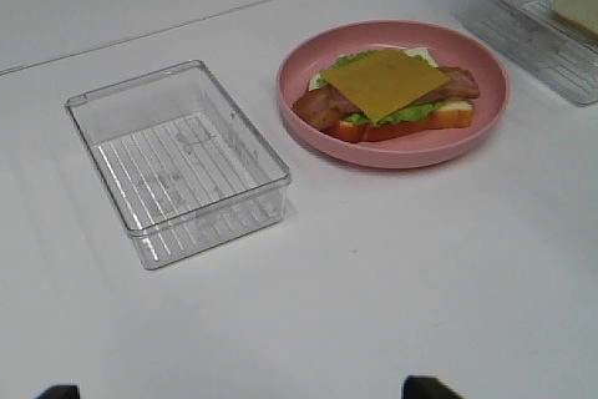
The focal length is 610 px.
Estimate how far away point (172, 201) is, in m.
0.525
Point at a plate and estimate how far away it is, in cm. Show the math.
Pixel: (422, 149)
Edges: (278, 94), (507, 94)
Size in pixels = 507 - 278 = 229 px
Actual size ≈ 20.4 cm
Depth = focal length × actual size / size in pixels = 610 × 20.4 / 229 = 54.3 cm
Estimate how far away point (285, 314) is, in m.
0.440
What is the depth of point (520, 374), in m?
0.398
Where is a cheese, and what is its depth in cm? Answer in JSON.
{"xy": [381, 82], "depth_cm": 55.1}
